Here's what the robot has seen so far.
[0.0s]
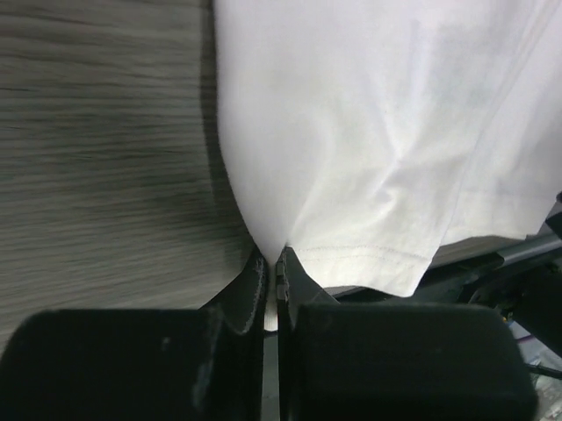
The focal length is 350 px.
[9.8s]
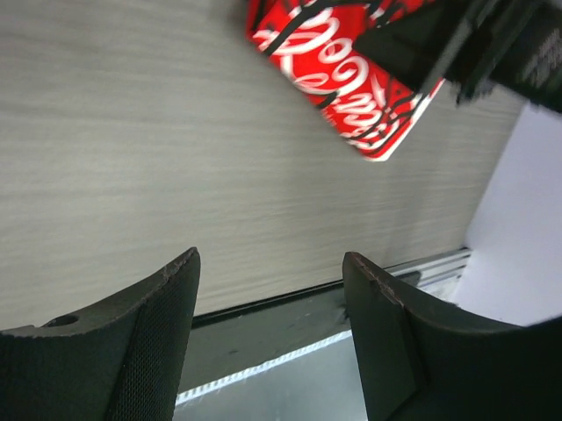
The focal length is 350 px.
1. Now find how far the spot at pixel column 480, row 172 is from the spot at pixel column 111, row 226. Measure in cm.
66.0 cm
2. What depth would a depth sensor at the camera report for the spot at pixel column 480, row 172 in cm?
67.1 cm
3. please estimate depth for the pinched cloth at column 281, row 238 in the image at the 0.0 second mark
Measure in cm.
15.0 cm
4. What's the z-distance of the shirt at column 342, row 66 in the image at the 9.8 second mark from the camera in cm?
31.6 cm
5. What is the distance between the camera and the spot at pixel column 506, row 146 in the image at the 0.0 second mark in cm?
19.8 cm
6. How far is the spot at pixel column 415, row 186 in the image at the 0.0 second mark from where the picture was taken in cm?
17.5 cm
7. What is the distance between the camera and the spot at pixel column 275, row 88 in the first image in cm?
11.5 cm
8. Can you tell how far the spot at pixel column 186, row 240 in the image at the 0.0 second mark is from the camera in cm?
13.2 cm
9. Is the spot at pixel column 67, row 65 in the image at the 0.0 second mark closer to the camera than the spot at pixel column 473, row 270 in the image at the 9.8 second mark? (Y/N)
Y
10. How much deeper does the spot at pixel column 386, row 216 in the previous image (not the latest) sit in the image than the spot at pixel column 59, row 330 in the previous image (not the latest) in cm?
14.3 cm
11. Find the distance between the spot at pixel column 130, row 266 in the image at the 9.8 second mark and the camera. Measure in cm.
33.5 cm
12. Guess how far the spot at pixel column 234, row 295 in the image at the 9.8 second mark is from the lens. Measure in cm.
43.2 cm
